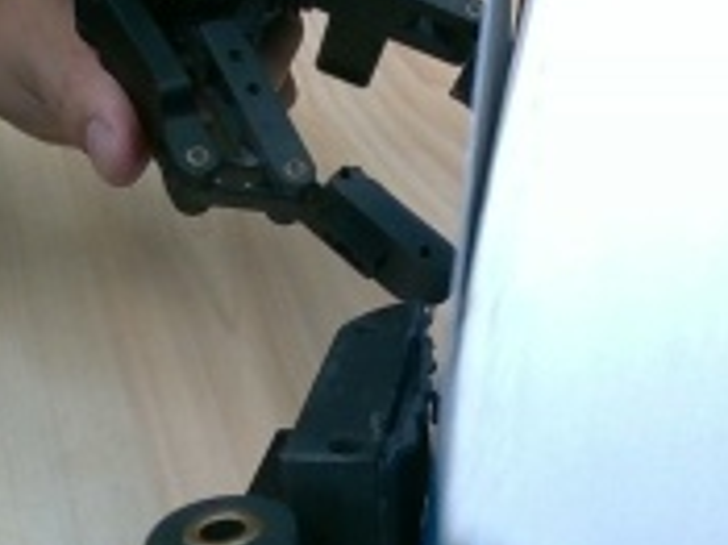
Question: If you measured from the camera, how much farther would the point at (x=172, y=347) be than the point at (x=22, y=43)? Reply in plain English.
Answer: Estimated 75 mm.

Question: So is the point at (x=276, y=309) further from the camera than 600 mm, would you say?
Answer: No

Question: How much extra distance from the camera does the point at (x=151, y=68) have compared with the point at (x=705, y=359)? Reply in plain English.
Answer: About 164 mm.

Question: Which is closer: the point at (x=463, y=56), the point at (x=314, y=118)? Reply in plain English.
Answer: The point at (x=463, y=56), I think.

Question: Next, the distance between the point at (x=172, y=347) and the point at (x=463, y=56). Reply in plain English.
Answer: Best guess: 156 mm.

